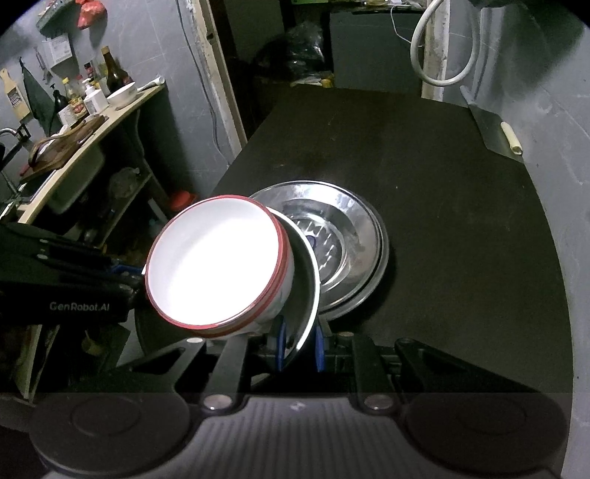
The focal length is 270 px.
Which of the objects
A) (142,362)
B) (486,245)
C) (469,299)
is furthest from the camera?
(486,245)

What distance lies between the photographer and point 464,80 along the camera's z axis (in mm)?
566

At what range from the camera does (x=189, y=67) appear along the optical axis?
80.7 cm

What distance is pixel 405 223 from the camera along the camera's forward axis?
295 millimetres

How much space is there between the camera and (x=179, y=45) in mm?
733

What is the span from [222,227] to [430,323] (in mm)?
196

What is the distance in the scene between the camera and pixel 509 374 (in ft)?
0.565

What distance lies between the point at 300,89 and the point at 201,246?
55.0 cm

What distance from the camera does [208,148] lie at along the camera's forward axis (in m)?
1.124

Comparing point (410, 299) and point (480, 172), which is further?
point (480, 172)

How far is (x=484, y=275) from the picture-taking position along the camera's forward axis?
0.785ft

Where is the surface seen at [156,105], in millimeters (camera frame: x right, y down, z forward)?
(-591, -580, 967)

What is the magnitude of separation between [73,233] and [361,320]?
1.094 m

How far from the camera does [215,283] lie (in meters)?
0.137

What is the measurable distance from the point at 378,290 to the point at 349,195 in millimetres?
103

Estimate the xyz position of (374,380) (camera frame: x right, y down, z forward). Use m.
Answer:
(0.021, 0.037, 0.063)

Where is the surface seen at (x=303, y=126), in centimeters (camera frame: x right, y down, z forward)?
(1.4, -19.9, 45.5)

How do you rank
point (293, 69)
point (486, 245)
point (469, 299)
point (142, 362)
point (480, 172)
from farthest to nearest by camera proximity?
point (293, 69), point (480, 172), point (486, 245), point (469, 299), point (142, 362)

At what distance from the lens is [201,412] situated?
48mm

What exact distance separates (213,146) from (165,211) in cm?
46.4

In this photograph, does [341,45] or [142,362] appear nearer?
[142,362]

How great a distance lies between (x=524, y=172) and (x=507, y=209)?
0.413 ft

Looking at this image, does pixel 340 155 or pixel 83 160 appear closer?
pixel 340 155
